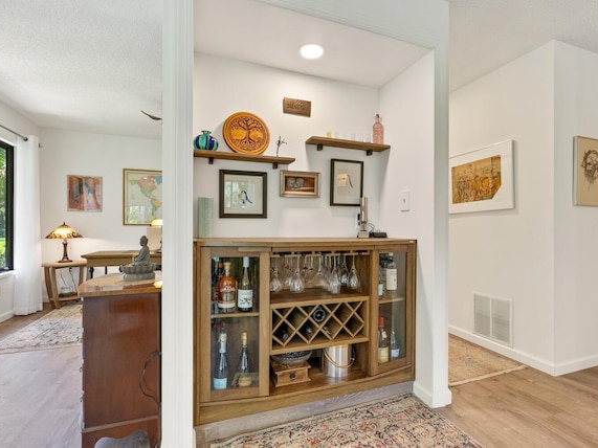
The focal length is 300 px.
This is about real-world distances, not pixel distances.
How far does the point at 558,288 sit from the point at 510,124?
1397 mm

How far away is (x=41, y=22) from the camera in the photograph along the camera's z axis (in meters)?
2.19

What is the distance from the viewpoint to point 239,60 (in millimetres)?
2031

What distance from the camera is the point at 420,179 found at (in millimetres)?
1990

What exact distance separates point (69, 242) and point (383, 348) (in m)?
4.84

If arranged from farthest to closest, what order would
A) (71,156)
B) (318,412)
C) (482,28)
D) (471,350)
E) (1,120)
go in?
(71,156), (1,120), (471,350), (482,28), (318,412)

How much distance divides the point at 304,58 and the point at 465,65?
5.26ft

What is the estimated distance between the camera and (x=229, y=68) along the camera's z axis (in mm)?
2024

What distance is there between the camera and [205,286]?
5.18 ft

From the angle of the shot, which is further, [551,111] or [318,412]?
[551,111]

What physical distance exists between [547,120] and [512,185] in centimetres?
54

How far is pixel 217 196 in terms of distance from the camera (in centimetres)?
197

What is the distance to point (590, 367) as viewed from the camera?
238cm

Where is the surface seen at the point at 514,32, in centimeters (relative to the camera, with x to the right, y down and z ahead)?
(158, -140, 219)

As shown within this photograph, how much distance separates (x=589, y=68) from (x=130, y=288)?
3.68 m

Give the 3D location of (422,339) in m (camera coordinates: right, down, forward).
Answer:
(0.81, 0.76, 1.98)

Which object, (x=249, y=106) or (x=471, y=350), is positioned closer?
(x=249, y=106)

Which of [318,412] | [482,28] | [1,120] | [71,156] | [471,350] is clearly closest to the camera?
[318,412]

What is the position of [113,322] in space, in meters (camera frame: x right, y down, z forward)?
(-0.89, 0.47, 1.48)

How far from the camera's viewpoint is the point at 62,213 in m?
4.62

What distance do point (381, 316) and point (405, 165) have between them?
3.45ft

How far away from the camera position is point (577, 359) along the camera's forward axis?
7.69 feet

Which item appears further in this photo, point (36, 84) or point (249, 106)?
point (36, 84)
